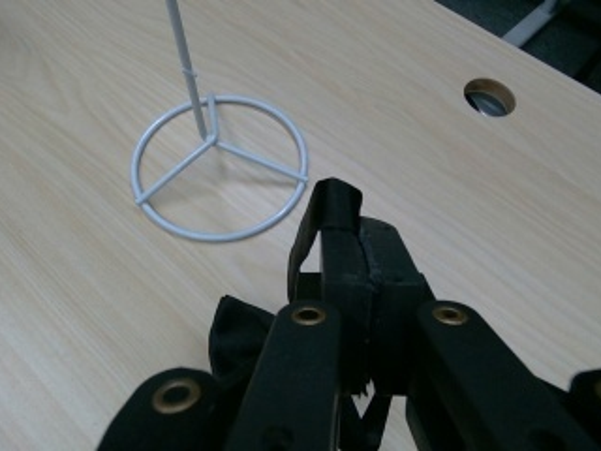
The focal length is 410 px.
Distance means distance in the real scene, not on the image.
the spot at pixel (98, 47)–the spot at pixel (186, 354) distance ... 29.8 centimeters
farther object (the spot at pixel (98, 47) | the spot at pixel (436, 427)) ... The spot at pixel (98, 47)
real distance the spot at pixel (23, 23) to the spot at pixel (173, 339) ... 34.5 centimeters
viewer distance to the spot at pixel (8, 301) ... 27.2 centimeters
viewer distance to the spot at pixel (470, 217) ... 31.6 centimeters
the spot at pixel (173, 339) camera depth ... 26.5 centimeters
